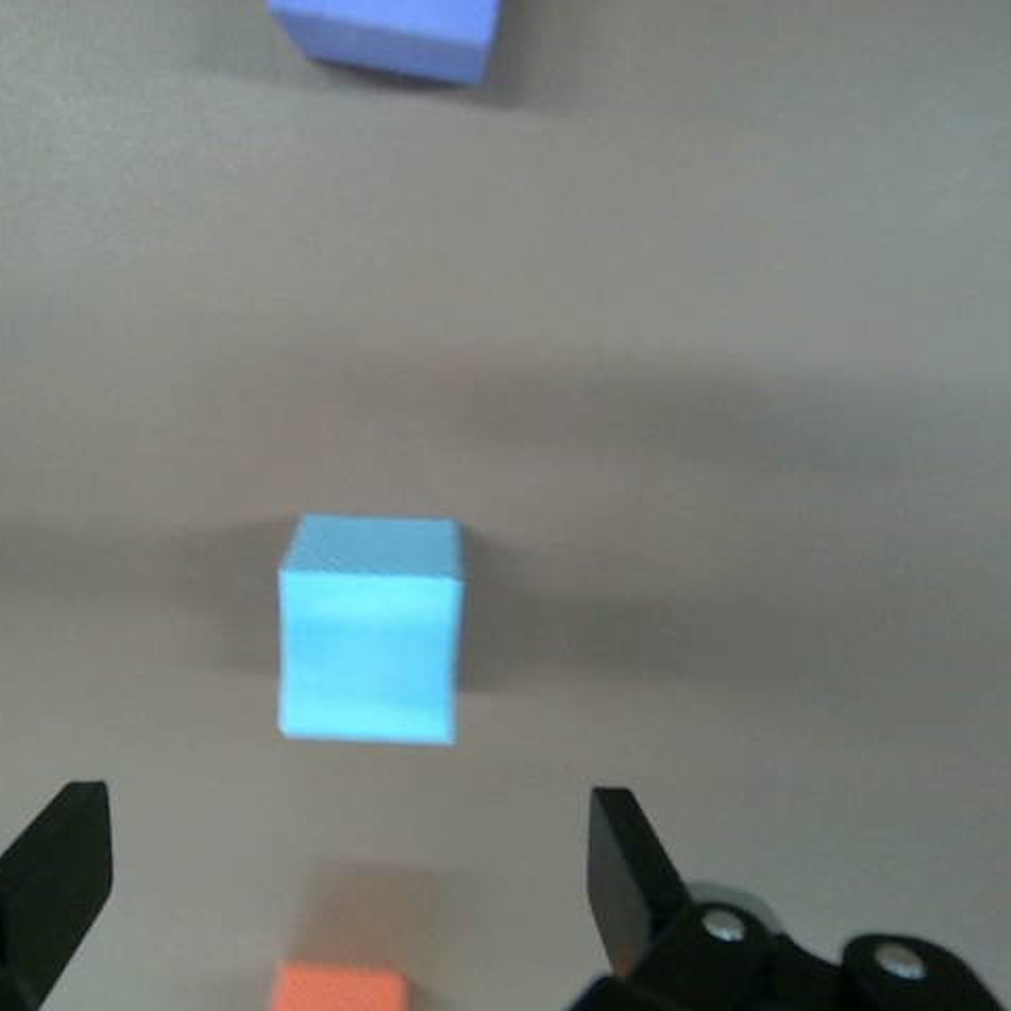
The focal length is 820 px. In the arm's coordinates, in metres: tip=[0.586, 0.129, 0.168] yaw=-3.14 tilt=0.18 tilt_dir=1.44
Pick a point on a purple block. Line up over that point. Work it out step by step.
Purple block: at (388, 34)
Spot straight below the gripper: (383, 597)
Error right in the picture ≈ 0.004 m
Error up in the picture ≈ 0.165 m
Picture right, in the arm's axes = (cos(yaw), sin(yaw)) = (cos(-3.14), sin(-3.14)) = (-1.000, -0.002)
Picture up, in the arm's axes = (-sin(yaw), cos(yaw)) = (0.002, -1.000)
Move = error right × picture right + error up × picture up = 0.004 × (-1.000, -0.002) + 0.165 × (0.002, -1.000) = (-0.004, -0.165) m
New position = tip + move = (0.586, 0.129) + (-0.004, -0.165) = (0.582, -0.036) m
Length of the move = √((-0.004)² + (-0.165)²) = 0.165 m
Lined up before moving (within 0.02 m)? 0.165 ≥ 0.02, so no
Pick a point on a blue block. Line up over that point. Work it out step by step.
Blue block: at (369, 628)
Spot straight below the gripper: (383, 597)
Error right in the picture ≈ -0.005 m
Error up in the picture ≈ -0.011 m
Picture right, in the arm's axes = (cos(yaw), sin(yaw)) = (cos(-3.14), sin(-3.14)) = (-1.000, -0.002)
Picture up, in the arm's axes = (-sin(yaw), cos(yaw)) = (0.002, -1.000)
Move = error right × picture right + error up × picture up = -0.005 × (-1.000, -0.002) + (-0.011) × (0.002, -1.000) = (0.005, 0.011) m
New position = tip + move = (0.586, 0.129) + (0.005, 0.011) = (0.591, 0.140) m
Length of the move = √(0.005² + 0.011²) = 0.012 m
Lined up before moving (within 0.02 m)? 0.012 < 0.02, so yes
